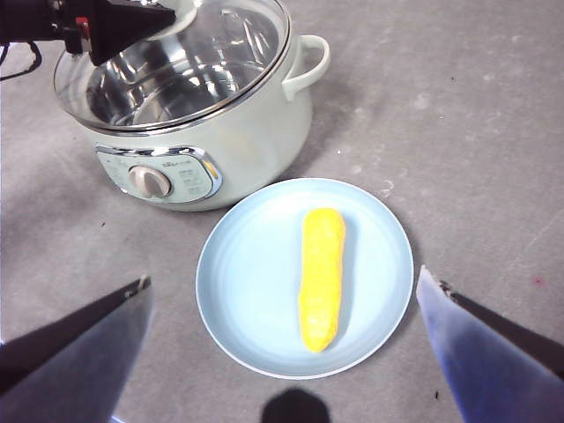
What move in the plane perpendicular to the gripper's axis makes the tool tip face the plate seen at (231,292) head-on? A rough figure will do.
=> left: 54 mm, then down: 137 mm
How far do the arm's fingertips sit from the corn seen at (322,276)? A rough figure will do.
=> 210 mm
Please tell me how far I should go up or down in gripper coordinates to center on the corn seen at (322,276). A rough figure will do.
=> down: 103 mm
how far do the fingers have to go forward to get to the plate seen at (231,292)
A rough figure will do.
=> 208 mm
